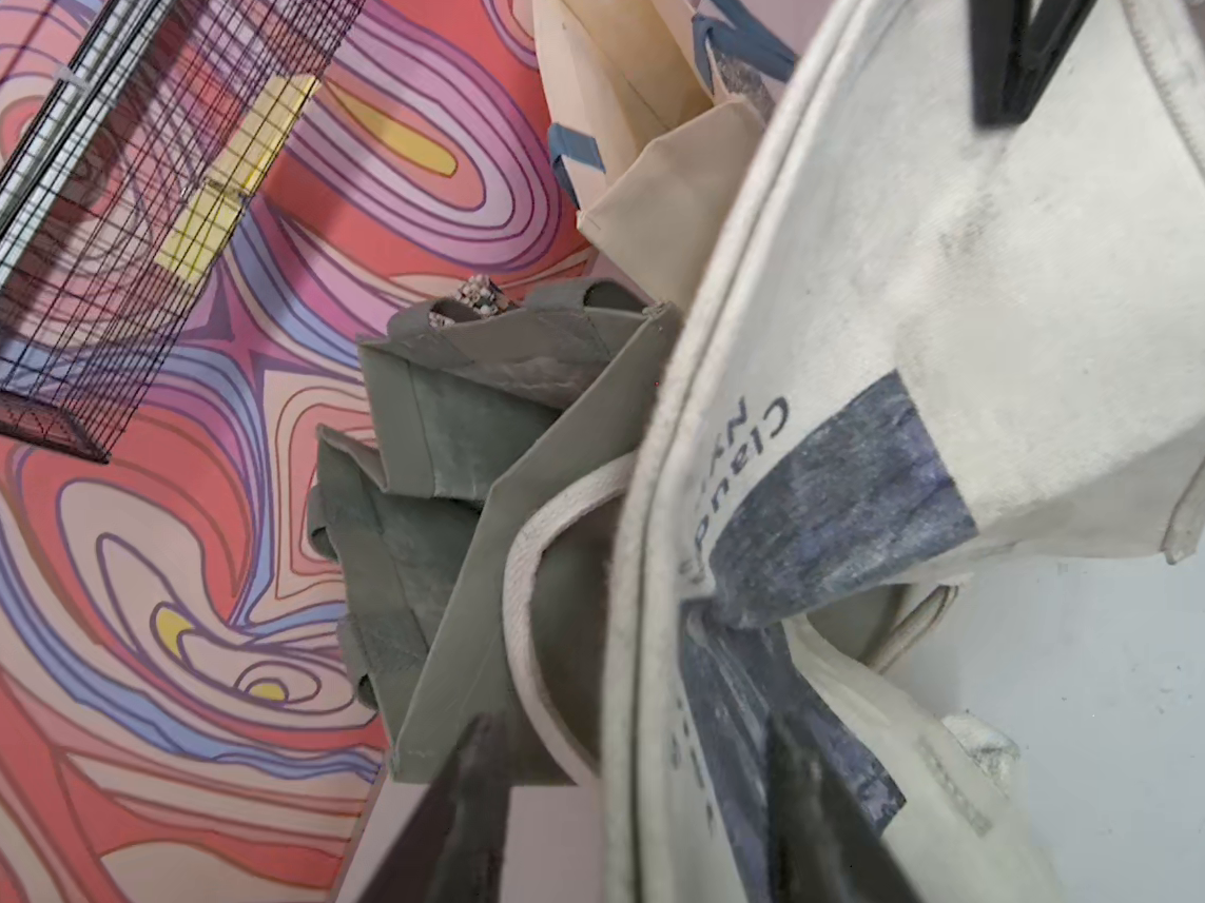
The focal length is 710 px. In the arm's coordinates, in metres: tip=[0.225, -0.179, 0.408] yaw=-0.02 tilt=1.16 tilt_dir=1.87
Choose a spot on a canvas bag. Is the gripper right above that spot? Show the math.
Canvas bag: at (1001, 346)
Spot straight below the gripper: (1083, 826)
Gap right in the picture ≈ 0.051 m, after correcting for the viewing angle (in raw pixels, the point is left of the landing spot)
Gap up in the picture ≈ 0.090 m
Picture right, in the arm's axes = (cos(yaw), sin(yaw)) = (cos(-0.02), sin(-0.02)) = (1.000, -0.020)
Picture up, in the arm's axes = (-sin(yaw), cos(yaw)) = (0.020, 1.000)
Move = gap right × picture right + gap up × picture up = 0.051 × (1.000, -0.020) + 0.090 × (0.020, 1.000) = (0.053, 0.089) m
Goal = tip + move = (0.225, -0.179) + (0.053, 0.089) = (0.278, -0.090) m
Length of the move = √(0.053² + 0.089²) = 0.104 m
Lined up (within 0.02 m)? 0.104 ≥ 0.02, so no
